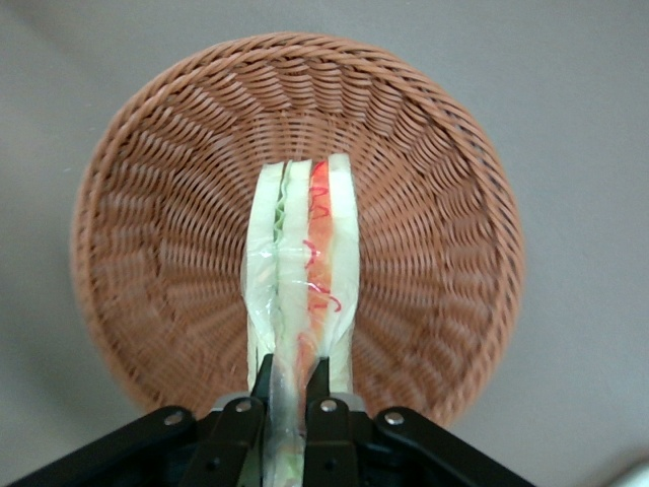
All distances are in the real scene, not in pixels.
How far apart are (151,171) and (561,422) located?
0.373 m

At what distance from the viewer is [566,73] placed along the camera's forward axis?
27.4 centimetres

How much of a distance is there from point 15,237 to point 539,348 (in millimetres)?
432

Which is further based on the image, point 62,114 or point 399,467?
point 62,114

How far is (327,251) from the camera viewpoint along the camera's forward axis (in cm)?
18.1

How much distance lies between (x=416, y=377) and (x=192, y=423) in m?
0.208

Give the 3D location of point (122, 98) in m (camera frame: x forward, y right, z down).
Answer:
(0.294, -0.154, -0.113)

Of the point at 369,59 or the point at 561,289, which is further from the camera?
the point at 561,289

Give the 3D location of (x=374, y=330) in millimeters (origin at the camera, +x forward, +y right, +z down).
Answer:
(300, 36, 62)

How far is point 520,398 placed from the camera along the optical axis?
0.318 metres

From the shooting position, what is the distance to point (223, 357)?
310mm

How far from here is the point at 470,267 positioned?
266 millimetres

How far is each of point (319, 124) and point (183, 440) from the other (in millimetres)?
223

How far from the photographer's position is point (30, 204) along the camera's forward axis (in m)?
0.313

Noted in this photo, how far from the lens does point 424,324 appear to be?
29.4 cm

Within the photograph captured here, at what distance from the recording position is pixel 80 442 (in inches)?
13.76

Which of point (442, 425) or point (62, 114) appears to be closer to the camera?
point (442, 425)

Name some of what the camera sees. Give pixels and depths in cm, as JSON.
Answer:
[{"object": "sandwich", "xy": [291, 376], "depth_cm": 15.2}]
